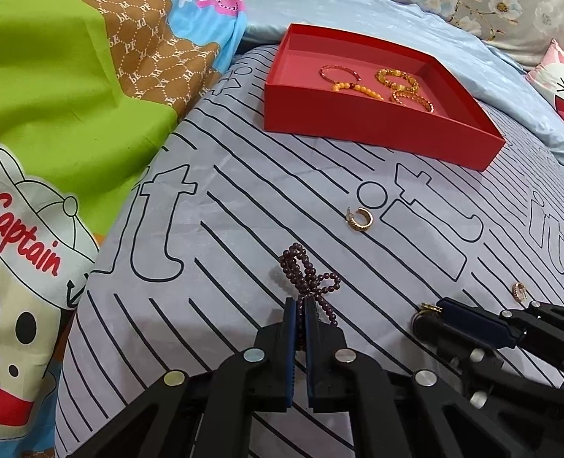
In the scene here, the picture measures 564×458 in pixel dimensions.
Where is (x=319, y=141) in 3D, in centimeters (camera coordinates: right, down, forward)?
(3.2, -7.8, 21.8)

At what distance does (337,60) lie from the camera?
1.078ft

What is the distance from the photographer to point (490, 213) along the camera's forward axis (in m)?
0.189

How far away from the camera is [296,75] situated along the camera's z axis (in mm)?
286

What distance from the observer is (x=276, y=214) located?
0.569ft

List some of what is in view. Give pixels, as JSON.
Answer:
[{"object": "purple bead bracelet", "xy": [309, 278]}]

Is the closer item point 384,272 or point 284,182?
point 384,272

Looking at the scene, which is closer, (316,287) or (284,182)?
(316,287)

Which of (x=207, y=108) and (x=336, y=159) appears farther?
(x=207, y=108)

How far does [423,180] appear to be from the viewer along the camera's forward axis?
0.201 metres

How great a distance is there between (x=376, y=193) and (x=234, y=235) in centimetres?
11.0

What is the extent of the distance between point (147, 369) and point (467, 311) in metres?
0.186

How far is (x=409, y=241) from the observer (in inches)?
6.67

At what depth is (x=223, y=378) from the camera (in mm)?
65

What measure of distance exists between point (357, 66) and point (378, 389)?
0.404 m

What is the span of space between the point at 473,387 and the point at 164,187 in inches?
8.91

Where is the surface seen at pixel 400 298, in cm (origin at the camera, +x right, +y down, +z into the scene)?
(7.4, 4.4, 14.7)

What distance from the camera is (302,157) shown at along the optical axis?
0.204 metres
